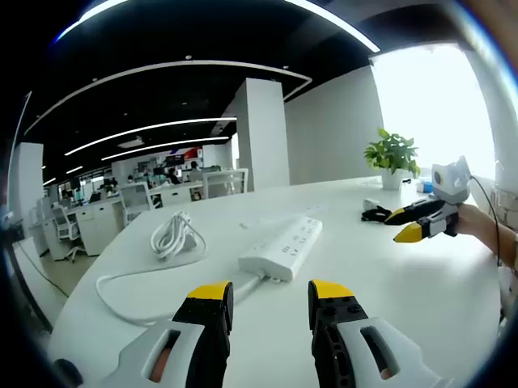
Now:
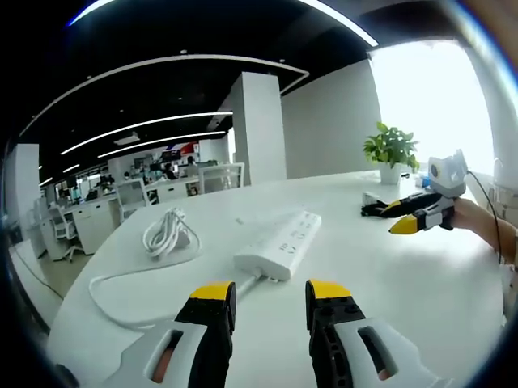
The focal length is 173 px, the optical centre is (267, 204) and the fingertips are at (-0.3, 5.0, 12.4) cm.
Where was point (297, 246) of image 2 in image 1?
[299, 249]
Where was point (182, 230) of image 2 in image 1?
[189, 233]
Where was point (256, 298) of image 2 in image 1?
[259, 298]
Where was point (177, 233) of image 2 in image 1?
[184, 236]
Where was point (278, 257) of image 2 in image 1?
[281, 259]
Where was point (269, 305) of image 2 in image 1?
[271, 304]
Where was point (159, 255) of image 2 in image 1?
[166, 256]
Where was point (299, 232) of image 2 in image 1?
[300, 236]
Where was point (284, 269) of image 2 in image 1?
[286, 270]
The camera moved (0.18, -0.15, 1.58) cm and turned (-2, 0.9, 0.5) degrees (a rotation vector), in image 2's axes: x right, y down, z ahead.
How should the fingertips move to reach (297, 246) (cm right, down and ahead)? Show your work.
In image 1: (299, 249)
Lens distortion: small
Without the rotation = (299, 249) rotated by (2, -0.9, -0.5) degrees = (296, 242)
Disparity in y = 242 - 246 = -4 px, too small to triangulate
Depth by eye ≈ 25.6 cm
Right of the camera ≈ 4.6 cm
Down from the camera ≈ 6.3 cm
Offset = (right, down, depth) - fingertips = (4.6, 6.3, 25.6) - (-0.3, 5.0, 12.4) = (4.9, 1.3, 13.2) cm
If I closed now, would that point be between the fingertips? no
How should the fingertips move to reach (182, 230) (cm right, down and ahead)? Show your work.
In image 1: (189, 233)
Lens distortion: small
Without the rotation = (189, 233) rotated by (2, -0.9, -0.5) degrees = (186, 228)
Disparity in x = 186 - 182 = 4 px, too small to triangulate
Depth by eye ≈ 31.6 cm
Right of the camera ≈ -17.1 cm
Down from the camera ≈ 5.2 cm
Offset = (right, down, depth) - fingertips = (-17.1, 5.2, 31.6) - (-0.3, 5.0, 12.4) = (-16.8, 0.2, 19.2) cm
If I closed now, would that point be between the fingertips? no
